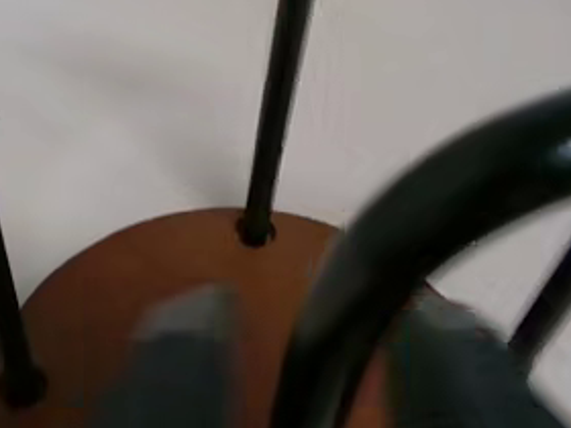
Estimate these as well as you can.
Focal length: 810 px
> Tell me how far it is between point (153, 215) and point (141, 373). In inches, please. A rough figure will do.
Roughly 5 in
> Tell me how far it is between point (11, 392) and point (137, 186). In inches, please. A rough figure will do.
Roughly 3 in
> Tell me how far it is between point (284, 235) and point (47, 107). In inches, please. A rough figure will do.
Roughly 4 in
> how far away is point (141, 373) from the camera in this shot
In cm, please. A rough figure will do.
Roughly 7 cm
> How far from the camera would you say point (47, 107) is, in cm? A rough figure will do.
Roughly 23 cm
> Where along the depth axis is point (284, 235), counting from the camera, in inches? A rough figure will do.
Roughly 7 in
